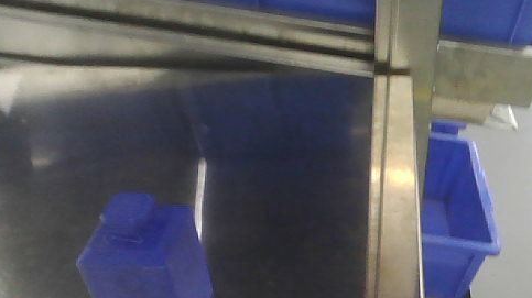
From the image, the width of the small round stub near (126, 216) is estimated at 2.2 centimeters.
distance from the small round stub near (126, 216) to the blue block near (141, 265) is roughly 2.6 centimeters
